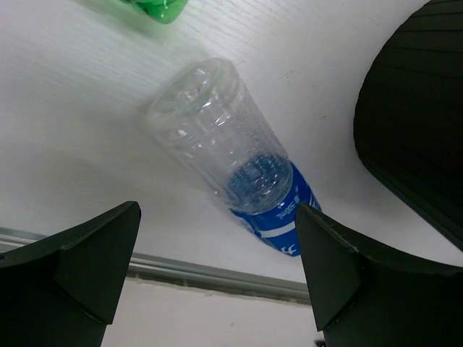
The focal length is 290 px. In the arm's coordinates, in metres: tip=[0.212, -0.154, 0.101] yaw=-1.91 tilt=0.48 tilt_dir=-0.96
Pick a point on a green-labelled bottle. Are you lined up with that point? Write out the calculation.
Green-labelled bottle: pixel (164, 11)
Where the gripper would land: (187, 144)
Offset right in the picture: about -0.012 m
Offset up in the picture: about 0.091 m
Picture right, in the arm's axes = (cos(yaw), sin(yaw)) = (cos(-1.91), sin(-1.91)) = (-0.333, -0.943)
Picture up, in the arm's axes = (-sin(yaw), cos(yaw)) = (0.943, -0.333)
Move = offset right * picture right + offset up * picture up = -0.012 * (-0.333, -0.943) + 0.091 * (0.943, -0.333) = (0.090, -0.019) m
Goal = tip + move = (0.212, -0.154) + (0.090, -0.019) = (0.302, -0.173) m
Length of the move = sqrt(0.090^2 + (-0.019)^2) = 0.092 m
Lined up (within 0.02 m)? 0.092 >= 0.02, so no
